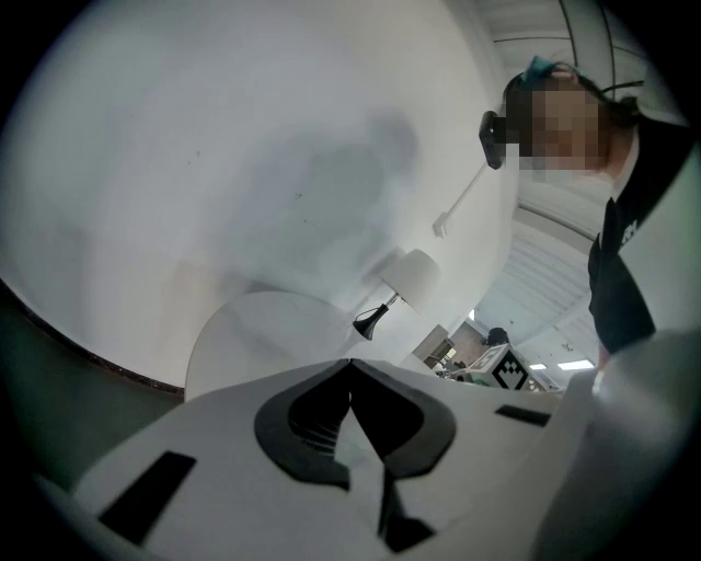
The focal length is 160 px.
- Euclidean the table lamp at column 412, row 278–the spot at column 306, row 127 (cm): 52.8
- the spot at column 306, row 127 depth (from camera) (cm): 30.5
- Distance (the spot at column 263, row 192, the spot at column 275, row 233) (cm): 11.0
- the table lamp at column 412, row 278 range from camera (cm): 53.0
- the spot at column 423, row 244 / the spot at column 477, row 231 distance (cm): 60.7
